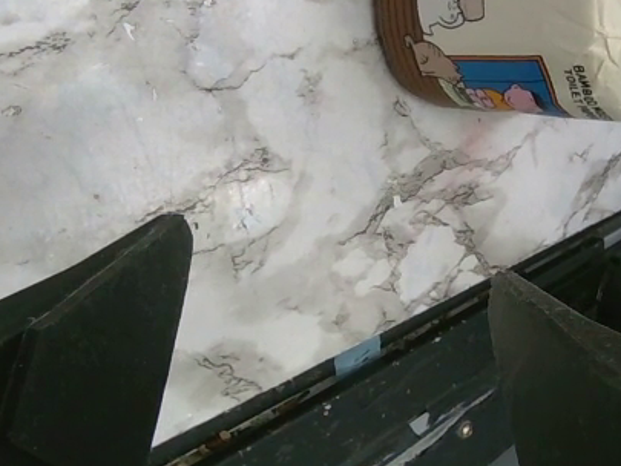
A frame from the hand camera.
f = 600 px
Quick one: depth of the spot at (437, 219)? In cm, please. Close to 35.4 cm.
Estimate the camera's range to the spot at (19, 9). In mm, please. Around 208 mm.
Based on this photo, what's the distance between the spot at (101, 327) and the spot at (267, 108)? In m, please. About 0.181 m.
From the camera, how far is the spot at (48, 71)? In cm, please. It's about 21.6 cm away.
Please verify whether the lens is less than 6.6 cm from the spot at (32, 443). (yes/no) no
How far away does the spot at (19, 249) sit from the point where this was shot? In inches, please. Depth: 8.8 in.
